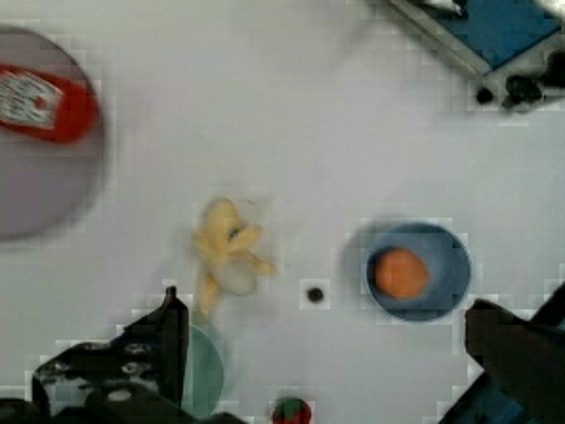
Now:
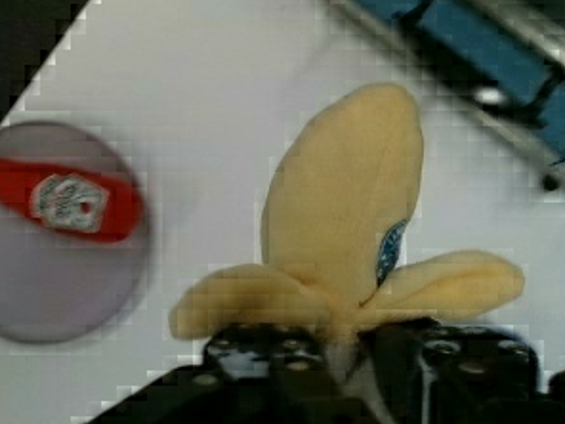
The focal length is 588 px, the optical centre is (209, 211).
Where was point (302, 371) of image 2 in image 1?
on the gripper
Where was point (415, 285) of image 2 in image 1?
moved
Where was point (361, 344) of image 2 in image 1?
moved
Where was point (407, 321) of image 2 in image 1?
on the gripper
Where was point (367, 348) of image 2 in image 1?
moved
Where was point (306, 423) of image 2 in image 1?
on the gripper
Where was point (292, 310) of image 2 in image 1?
moved
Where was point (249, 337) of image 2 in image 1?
on the gripper
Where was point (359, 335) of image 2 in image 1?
moved
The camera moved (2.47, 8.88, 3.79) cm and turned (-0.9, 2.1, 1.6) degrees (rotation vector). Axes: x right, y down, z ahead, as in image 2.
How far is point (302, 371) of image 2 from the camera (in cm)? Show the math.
In image 1: it moves with the camera, so can't triangulate
Depth ≈ 11.2 cm
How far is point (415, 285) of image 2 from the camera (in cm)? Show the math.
In image 1: it moved, so can't triangulate
Depth ≈ 15.0 cm
